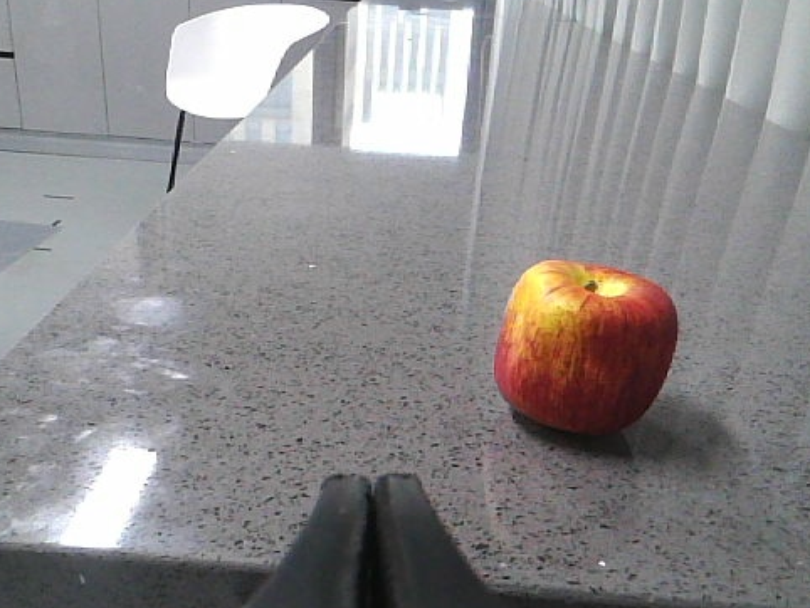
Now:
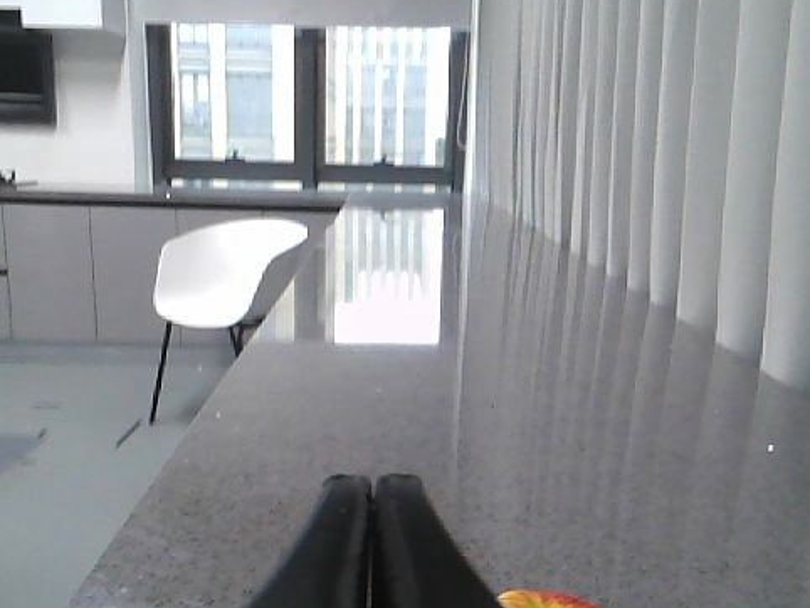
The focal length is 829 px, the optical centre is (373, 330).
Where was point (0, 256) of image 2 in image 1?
[6, 36]
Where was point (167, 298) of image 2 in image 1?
[179, 85]
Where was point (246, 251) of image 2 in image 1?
[262, 36]
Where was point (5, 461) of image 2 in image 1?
[20, 245]
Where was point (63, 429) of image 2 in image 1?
[76, 219]
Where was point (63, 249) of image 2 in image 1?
[70, 32]
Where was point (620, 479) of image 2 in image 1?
[660, 222]
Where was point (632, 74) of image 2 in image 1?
out of view
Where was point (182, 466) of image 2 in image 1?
[194, 187]
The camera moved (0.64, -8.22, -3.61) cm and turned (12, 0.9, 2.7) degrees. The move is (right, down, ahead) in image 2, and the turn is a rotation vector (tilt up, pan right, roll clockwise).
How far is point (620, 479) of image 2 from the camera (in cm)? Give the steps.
Same point in image 1: (660, 222)
Lens distortion: small
Corrected for the turn = (660, 222) rotated by (-12, -0.9, -2.7) degrees = (642, 383)
Parallax in y = 383 − 479 = -96 px
Pixels from centre = 383 − 330 = 53 px
Depth = (focal length × move down − pixels from centre × move ahead) ÷ parallax = (829 × (-8.22) − 53 × (-3.61)) ÷ (-96) = (-6814.38 − (-191.33)) ÷ (-96) = -6623.05 ÷ (-96) = 69.0 cm
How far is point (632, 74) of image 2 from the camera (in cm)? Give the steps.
Same point in image 1: out of view, so can't triangulate
Estimated depth ≈ 166.2 cm
